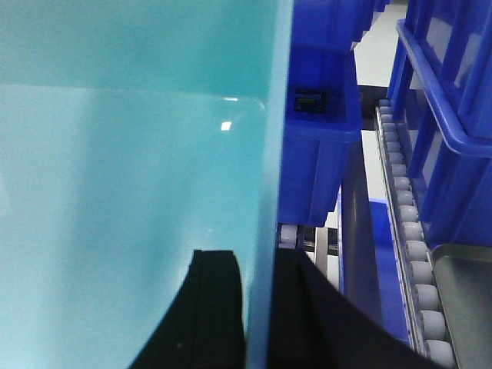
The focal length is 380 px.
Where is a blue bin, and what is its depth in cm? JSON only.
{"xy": [448, 161], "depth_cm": 46.4}
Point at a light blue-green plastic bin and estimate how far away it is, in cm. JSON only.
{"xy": [142, 107], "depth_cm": 22.9}
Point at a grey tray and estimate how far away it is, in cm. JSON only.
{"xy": [462, 265], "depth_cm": 46.6}
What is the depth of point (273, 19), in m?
0.210
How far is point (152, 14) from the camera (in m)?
0.213
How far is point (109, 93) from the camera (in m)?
0.232
